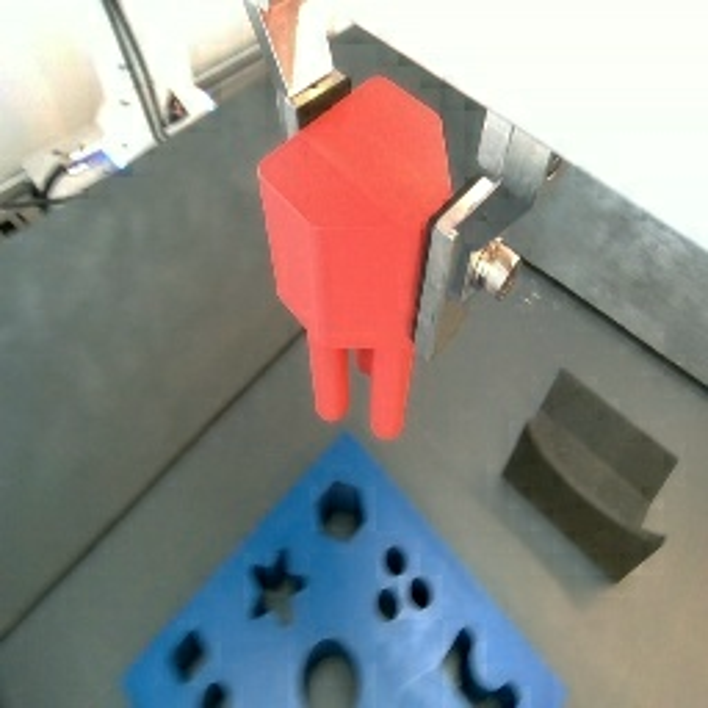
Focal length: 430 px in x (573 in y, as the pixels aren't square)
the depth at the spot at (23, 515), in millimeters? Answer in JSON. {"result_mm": 370}
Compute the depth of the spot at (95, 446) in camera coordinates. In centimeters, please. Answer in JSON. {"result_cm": 40.2}
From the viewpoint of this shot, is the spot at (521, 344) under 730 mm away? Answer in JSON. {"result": true}
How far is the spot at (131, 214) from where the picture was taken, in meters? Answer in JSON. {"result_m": 0.417}
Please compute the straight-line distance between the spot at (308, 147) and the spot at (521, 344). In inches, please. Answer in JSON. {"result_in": 17.5}
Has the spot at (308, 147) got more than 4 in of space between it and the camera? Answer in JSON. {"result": true}
